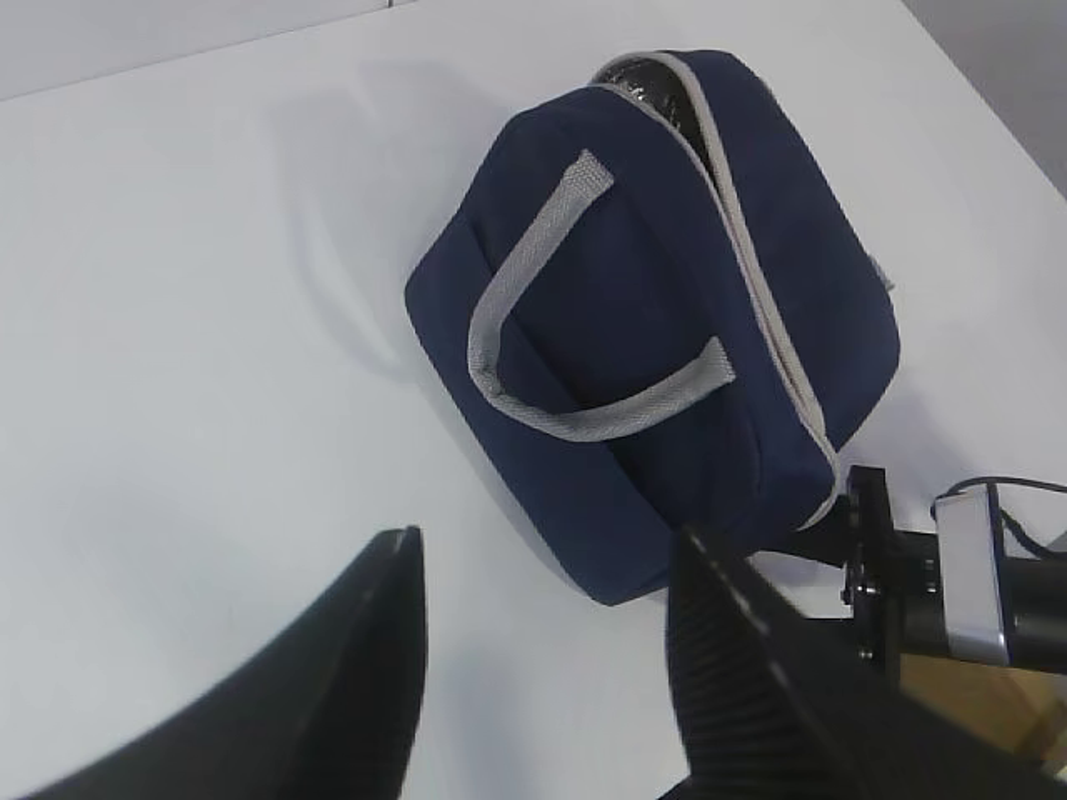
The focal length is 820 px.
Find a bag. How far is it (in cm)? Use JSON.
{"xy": [651, 309], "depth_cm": 36.2}
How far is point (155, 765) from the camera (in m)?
0.06
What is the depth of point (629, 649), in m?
0.49
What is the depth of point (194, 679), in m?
0.43
